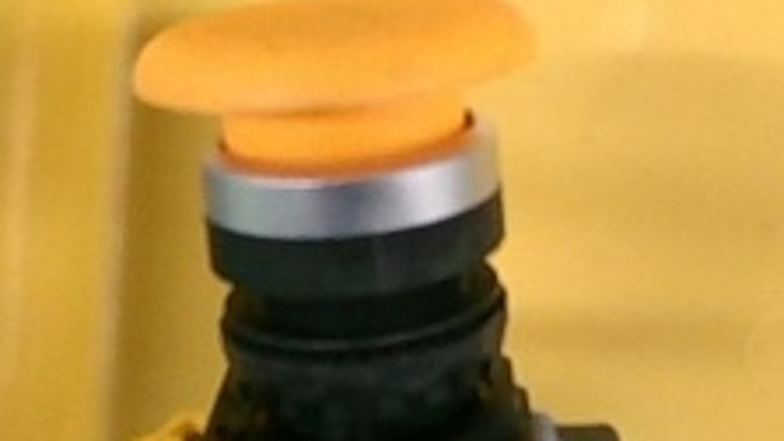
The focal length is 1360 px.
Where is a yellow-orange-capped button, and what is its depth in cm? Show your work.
Pixel: (323, 85)
Opposite edges: (150, 102), (523, 65)
Apparent size = √((523 - 150)² + (102 - 65)²) = 375 px
Real size ≈ 3.8 cm
Depth = focal length × real size / apparent size = 1360 × 3.8 / 375 = 13.8 cm
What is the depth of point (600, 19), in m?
0.208
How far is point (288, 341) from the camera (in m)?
0.133
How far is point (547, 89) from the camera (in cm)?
21.0
